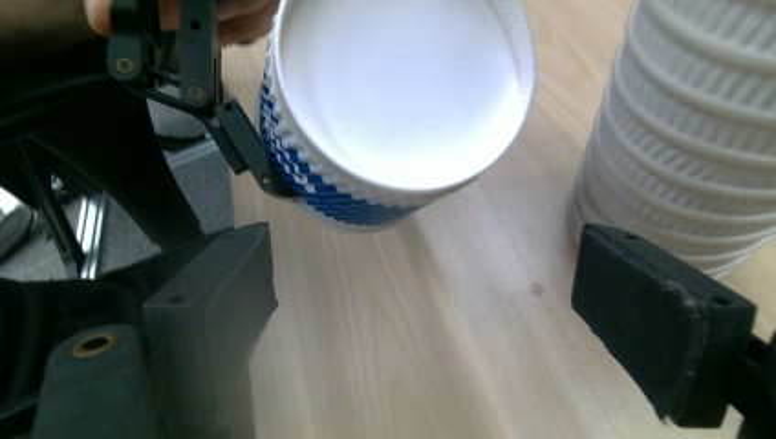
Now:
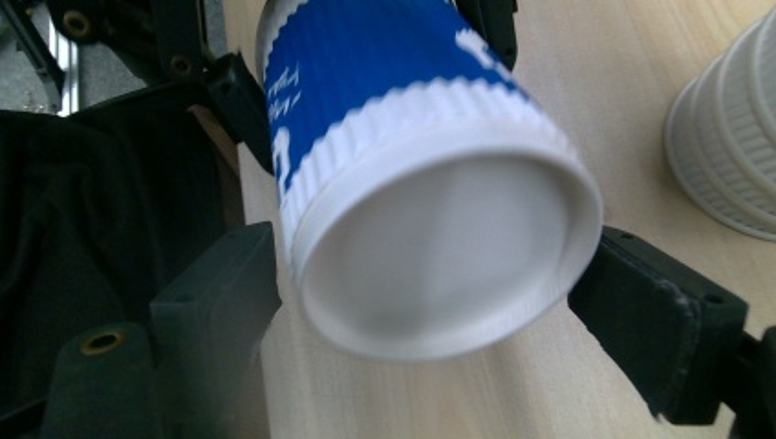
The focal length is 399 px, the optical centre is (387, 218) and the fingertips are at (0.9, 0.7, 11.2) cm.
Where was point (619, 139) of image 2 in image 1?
[537, 231]
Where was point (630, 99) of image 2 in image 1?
[538, 202]
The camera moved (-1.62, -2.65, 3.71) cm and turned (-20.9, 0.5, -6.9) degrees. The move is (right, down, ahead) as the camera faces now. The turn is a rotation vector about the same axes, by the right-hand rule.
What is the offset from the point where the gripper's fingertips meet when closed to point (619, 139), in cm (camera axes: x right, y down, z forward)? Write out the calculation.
Same point in image 1: (537, 231)
Lens distortion: small
Corrected for the turn = (537, 231) rotated by (20.9, -0.5, 6.9) degrees = (546, 100)
Disparity in x = 546 - 619 = -73 px
Pixels from centre = 546 - 387 = 159 px
Depth = (focal length · move right - pixels from centre · move ahead) / disparity = (399 · (-1.62) - 159 · 3.71) / (-73) = (-646.38 - 589.89) / (-73) = -1236.27 / (-73) = 16.9 cm
Right of the camera = (x - centre x) · depth / focal length = (619 - 387) · 16.9 / 399 = 9.8 cm
Down from the camera = (y - centre y) · depth / focal length = (139 - 218) · 16.9 / 399 = -3.3 cm
From the fingertips = (right, down, depth) - fingertips = (9.8, -3.3, 16.9) - (0.9, 0.7, 11.2) = (8.9, -4.0, 5.7) cm
Would closing now pinch that exact spot? no
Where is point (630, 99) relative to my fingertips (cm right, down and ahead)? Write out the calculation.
Same point in image 1: (538, 202)
Lens distortion: small
Corrected for the turn = (538, 202) rotated by (20.9, -0.5, 6.9) degrees = (556, 68)
Disparity in x = 556 - 630 = -74 px
Pixels from centre = 556 - 387 = 169 px
Depth = (focal length · move right - pixels from centre · move ahead) / disparity = (399 · (-1.62) - 169 · 3.71) / (-74) = (-646.38 - 626.99) / (-74) = -1273.37 / (-74) = 17.2 cm
Right of the camera = (x - centre x) · depth / focal length = (630 - 387) · 17.2 / 399 = 10.5 cm
Down from the camera = (y - centre y) · depth / focal length = (99 - 218) · 17.2 / 399 = -5.1 cm
From the fingertips = (right, down, depth) - fingertips = (10.5, -5.1, 17.2) - (0.9, 0.7, 11.2) = (9.6, -5.8, 6.0) cm
Would closing now pinch that exact spot? no
